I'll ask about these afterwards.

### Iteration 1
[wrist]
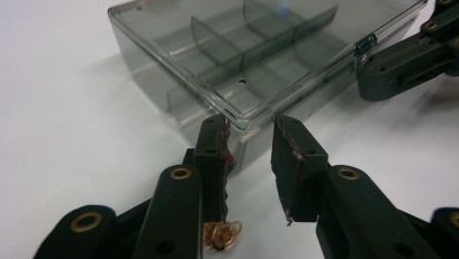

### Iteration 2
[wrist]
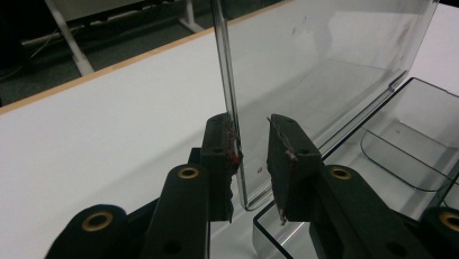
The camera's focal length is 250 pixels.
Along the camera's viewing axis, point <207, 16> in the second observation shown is 189 centimeters out.
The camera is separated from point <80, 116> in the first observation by 16 centimeters.
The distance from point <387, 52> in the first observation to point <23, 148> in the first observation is 22 centimeters.
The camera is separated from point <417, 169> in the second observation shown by 17 centimeters.
